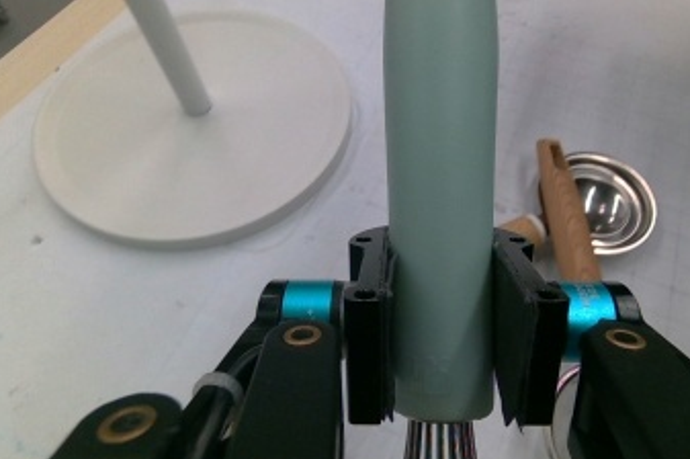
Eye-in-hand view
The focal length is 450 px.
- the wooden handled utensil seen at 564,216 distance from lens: 250 millimeters
